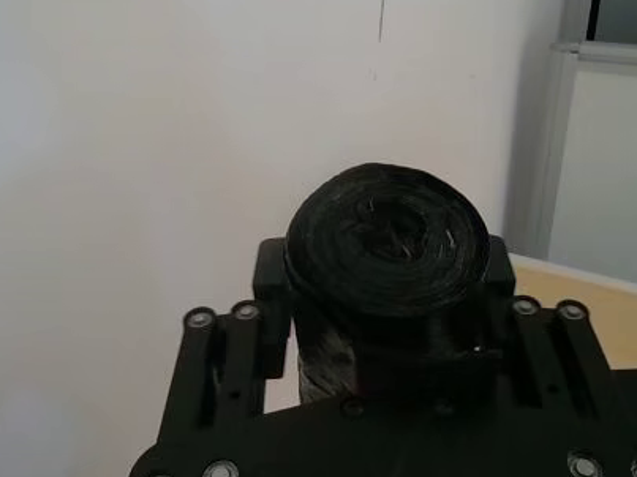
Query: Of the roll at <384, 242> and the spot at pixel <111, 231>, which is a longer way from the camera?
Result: spot at pixel <111, 231>
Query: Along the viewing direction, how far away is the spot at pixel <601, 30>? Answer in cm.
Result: 142.2
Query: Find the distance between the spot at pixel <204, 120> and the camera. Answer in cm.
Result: 28.0
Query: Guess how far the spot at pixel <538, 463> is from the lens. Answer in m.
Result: 0.119
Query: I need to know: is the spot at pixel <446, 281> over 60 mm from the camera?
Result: Yes
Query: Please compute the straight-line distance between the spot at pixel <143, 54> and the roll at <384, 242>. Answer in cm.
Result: 14.1
